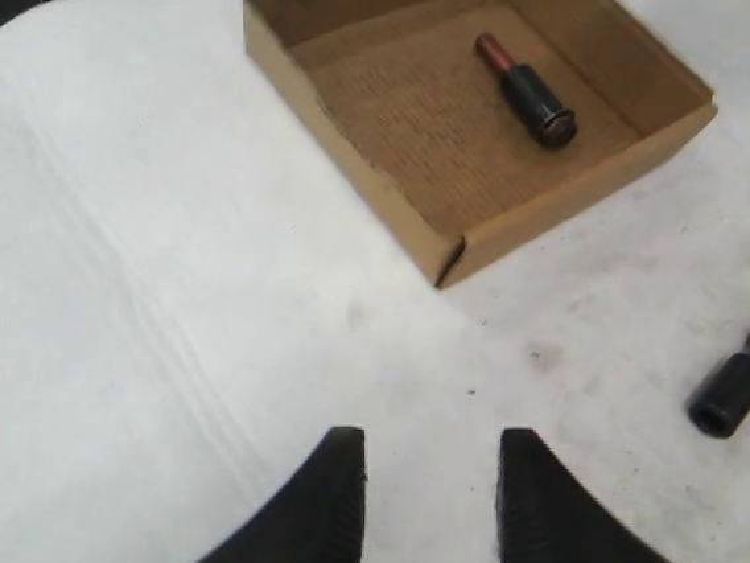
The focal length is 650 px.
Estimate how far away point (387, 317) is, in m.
0.251
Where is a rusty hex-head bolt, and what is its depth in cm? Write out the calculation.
Pixel: (549, 122)
Edge pixels: (509, 103), (538, 76)
Size in the image = √((538 − 509)² + (103 − 76)²) = 40 px
True size ≈ 1.8 cm
Depth = focal length × true size ÷ size in the image = 650 × 1.8 ÷ 40 = 29.2 cm
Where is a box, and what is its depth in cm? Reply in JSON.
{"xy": [386, 78], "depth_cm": 31.1}
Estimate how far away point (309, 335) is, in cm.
24.1
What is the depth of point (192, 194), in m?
0.259
